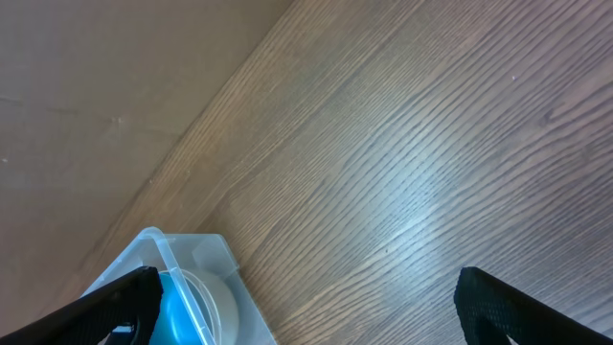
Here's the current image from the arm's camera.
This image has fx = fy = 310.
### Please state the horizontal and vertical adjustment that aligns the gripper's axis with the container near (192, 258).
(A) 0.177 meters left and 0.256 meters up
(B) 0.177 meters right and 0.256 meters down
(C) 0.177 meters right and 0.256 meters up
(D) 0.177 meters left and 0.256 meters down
D

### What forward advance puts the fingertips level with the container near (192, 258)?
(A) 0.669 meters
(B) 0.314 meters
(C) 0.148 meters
B

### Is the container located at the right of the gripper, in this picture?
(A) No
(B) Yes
A

